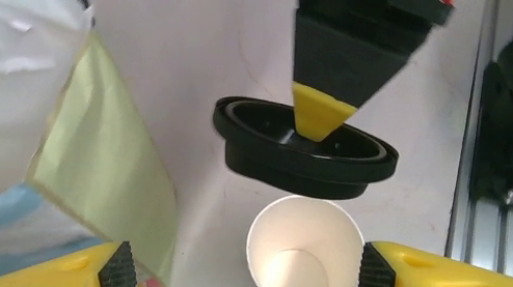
Operator check: the cup at pixel (305, 267) left or right of TCP?
=> Right!
Estimate how far from the lens the cup at pixel (305, 267) is.
=> It's roughly 39.0 cm from the lens.
Relative to the claw's center line in the wrist camera, how far up or down is the cup at pixel (305, 267)?
=> Around 23.3 cm down, I think.
